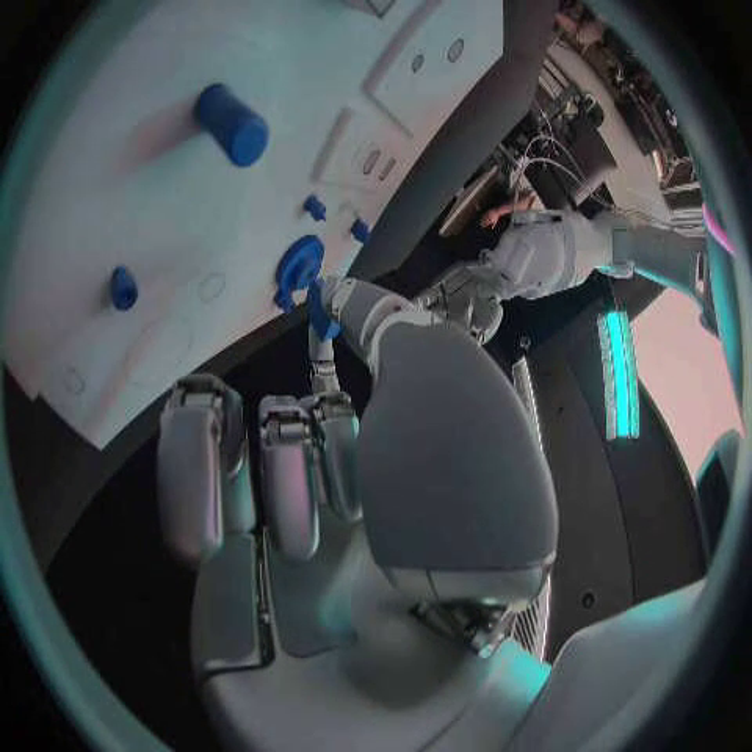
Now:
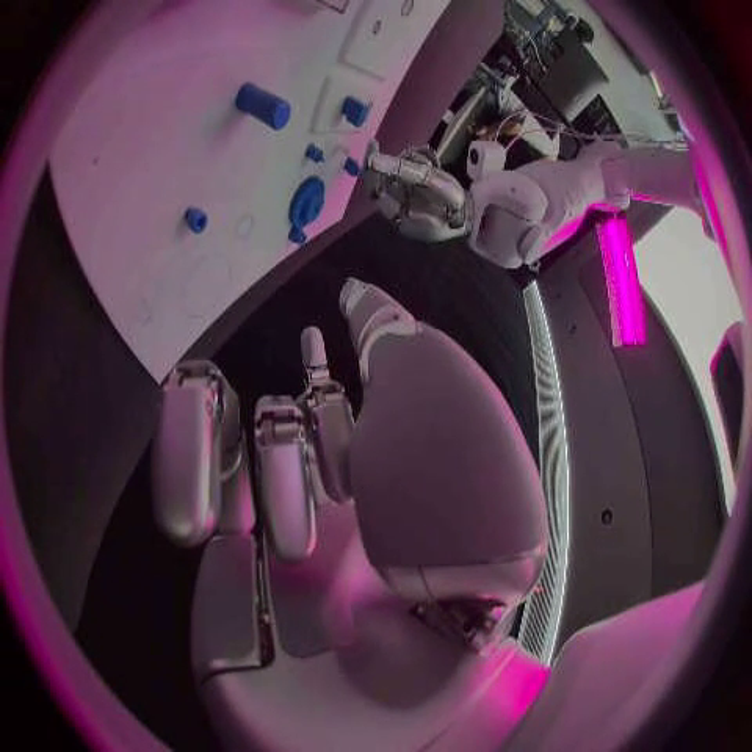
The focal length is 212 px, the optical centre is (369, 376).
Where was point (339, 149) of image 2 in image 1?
[347, 207]
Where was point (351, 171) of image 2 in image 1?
[358, 236]
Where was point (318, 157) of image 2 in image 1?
[320, 213]
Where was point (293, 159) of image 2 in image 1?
[287, 209]
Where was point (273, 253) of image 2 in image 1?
[251, 316]
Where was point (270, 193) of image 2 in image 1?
[250, 248]
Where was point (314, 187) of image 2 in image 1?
[310, 248]
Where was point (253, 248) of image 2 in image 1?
[224, 311]
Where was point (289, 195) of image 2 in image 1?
[277, 253]
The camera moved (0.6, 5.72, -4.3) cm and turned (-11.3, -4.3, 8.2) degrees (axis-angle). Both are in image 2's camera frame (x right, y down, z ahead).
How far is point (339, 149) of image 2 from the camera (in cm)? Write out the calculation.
Match in image 1: (347, 207)
Lens distortion: too large to triangulate
Depth by eye ≈ 21.5 cm
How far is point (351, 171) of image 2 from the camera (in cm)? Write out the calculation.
Match in image 1: (358, 236)
Lens distortion: too large to triangulate
Depth by eye ≈ 25.9 cm
